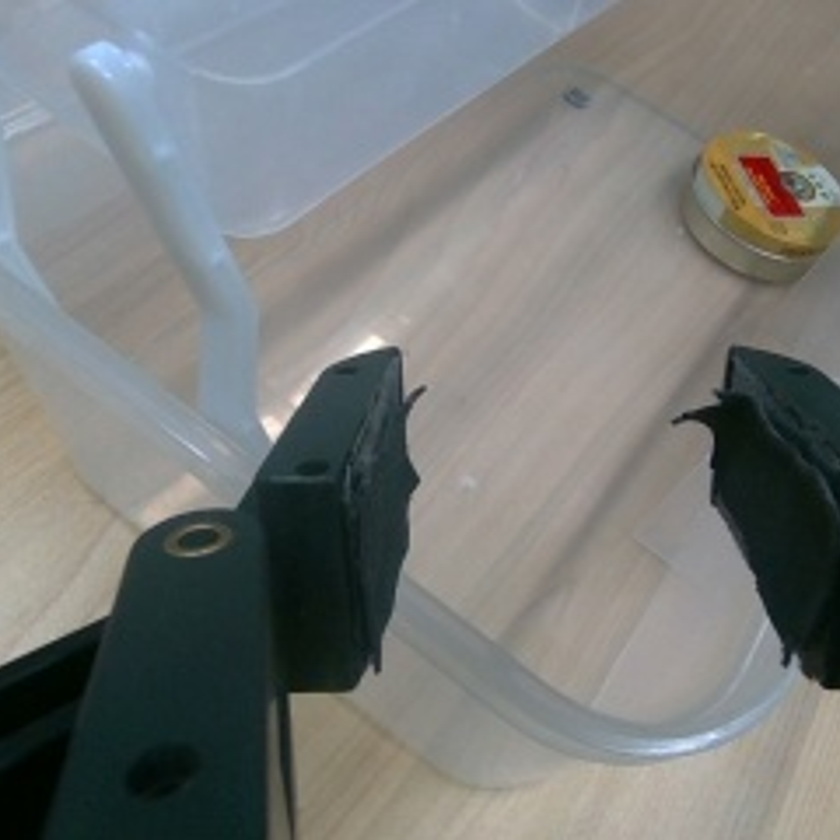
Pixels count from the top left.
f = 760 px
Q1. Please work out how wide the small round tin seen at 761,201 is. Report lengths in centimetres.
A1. 6.3 centimetres.

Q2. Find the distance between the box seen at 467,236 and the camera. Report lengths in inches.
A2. 11.9 inches.

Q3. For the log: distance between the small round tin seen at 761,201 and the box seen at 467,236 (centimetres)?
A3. 12.4 centimetres.

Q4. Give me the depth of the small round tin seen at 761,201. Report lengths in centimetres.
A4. 31.6 centimetres.

